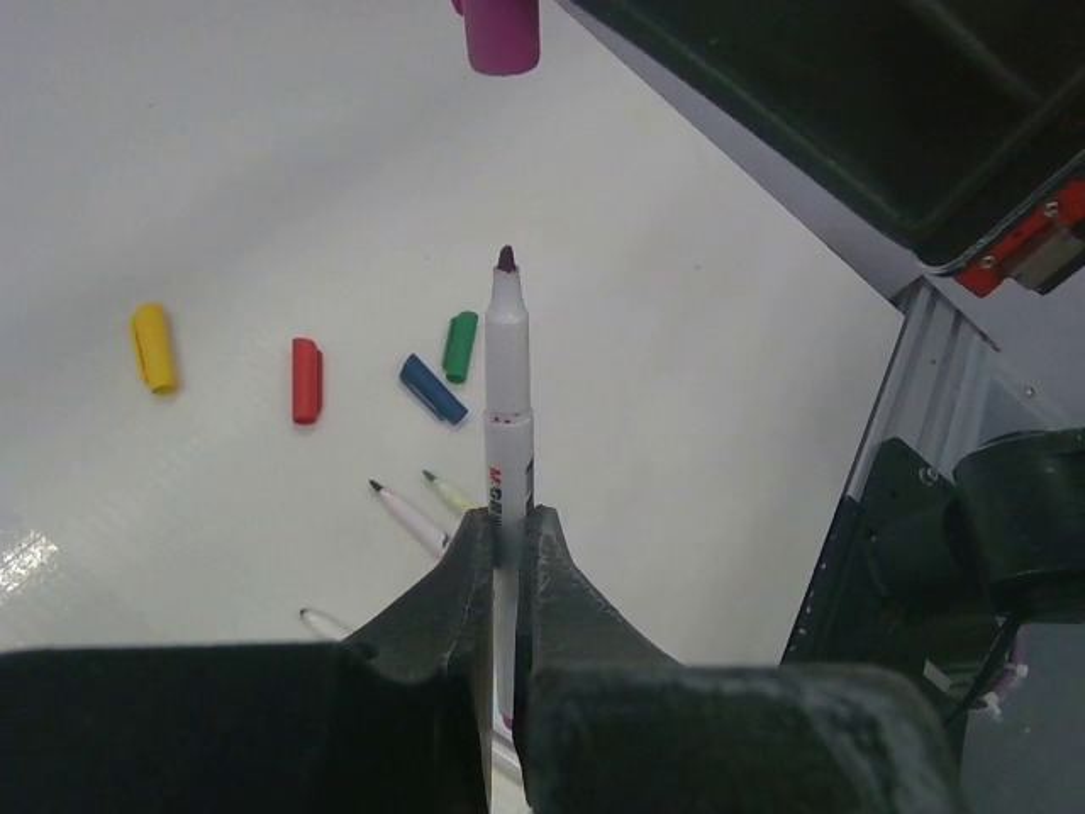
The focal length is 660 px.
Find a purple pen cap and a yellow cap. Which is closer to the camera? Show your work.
Purple pen cap: at (502, 26), depth ≈ 9.4 cm
Yellow cap: at (148, 321), depth ≈ 29.1 cm
Comparison: 9.4 < 29.1
Closer: purple pen cap
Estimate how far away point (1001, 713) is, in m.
0.409
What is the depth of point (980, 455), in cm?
33.7
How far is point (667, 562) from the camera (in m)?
0.361
